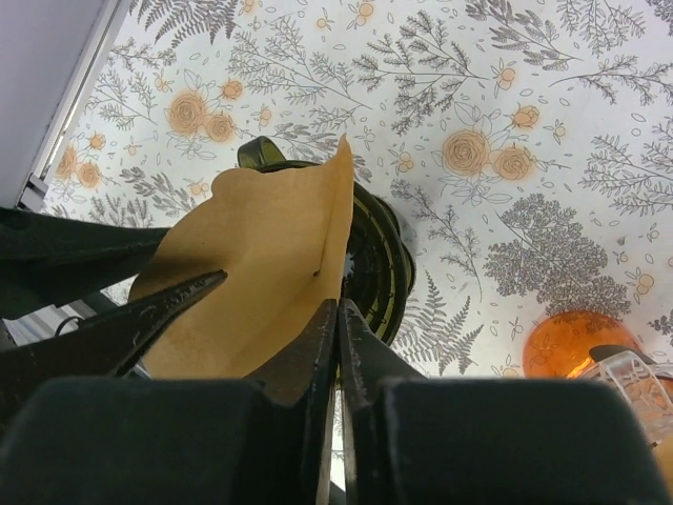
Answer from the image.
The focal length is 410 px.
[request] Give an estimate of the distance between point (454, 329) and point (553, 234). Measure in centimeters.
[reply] Estimated: 11.7 cm.
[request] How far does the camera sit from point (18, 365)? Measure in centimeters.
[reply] Approximately 8.9 cm.
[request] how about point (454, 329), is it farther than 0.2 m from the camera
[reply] Yep
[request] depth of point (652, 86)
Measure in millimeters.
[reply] Around 318 mm.
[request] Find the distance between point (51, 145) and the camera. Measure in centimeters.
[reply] Somewhere near 49.1 cm.
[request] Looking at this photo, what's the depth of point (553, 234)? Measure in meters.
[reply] 0.344 m.
